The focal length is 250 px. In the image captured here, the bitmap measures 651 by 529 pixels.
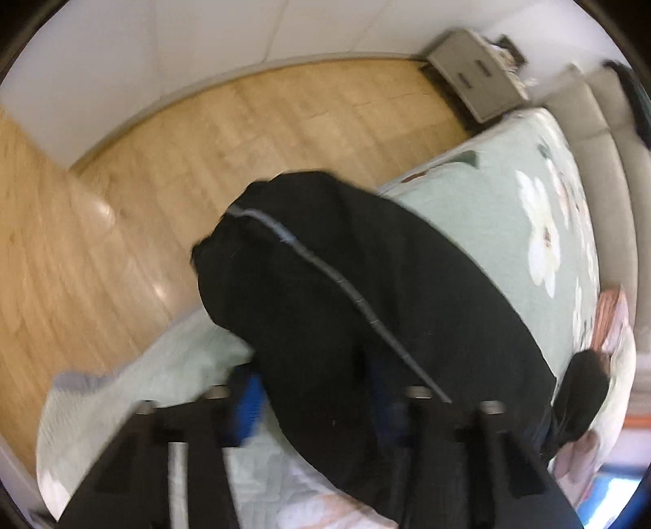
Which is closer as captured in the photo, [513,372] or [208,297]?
[208,297]

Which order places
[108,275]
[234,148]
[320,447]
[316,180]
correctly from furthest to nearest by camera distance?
[234,148]
[108,275]
[316,180]
[320,447]

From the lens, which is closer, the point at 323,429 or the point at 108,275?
the point at 323,429

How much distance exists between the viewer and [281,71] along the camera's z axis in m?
0.688

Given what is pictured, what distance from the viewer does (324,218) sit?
0.119m

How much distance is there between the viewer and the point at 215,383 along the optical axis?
10.8 cm

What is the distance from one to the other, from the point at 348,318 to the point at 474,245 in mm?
130

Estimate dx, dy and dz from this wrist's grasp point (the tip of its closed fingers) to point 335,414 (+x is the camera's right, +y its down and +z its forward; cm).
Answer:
(0.7, 2.7, -2.9)

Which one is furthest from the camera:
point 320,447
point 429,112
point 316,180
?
point 429,112

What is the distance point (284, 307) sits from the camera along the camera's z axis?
10.6cm

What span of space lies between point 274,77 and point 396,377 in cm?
97.4

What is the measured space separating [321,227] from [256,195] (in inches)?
1.52

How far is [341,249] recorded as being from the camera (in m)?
0.116

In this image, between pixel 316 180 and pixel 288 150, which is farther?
pixel 288 150

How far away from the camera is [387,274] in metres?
0.120

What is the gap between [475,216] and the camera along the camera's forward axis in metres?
0.177

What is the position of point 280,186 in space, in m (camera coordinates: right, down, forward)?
(-0.021, -0.048, 0.125)

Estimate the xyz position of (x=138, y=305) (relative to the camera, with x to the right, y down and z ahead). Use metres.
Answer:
(-0.464, 0.069, 0.517)

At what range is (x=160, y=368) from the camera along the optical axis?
0.110 meters

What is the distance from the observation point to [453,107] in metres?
1.064

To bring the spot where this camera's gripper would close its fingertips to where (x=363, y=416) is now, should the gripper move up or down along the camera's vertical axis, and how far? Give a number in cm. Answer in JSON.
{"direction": "down", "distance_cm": 2.8}

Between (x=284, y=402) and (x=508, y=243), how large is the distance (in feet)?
0.765

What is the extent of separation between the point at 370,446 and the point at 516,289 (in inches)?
7.94

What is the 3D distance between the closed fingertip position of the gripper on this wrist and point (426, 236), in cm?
8.6

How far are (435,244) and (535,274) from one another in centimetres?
20.3

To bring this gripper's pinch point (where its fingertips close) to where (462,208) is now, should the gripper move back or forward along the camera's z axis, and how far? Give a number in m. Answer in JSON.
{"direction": "forward", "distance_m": 0.044}

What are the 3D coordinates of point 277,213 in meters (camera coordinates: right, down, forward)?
(-0.021, -0.031, 0.116)
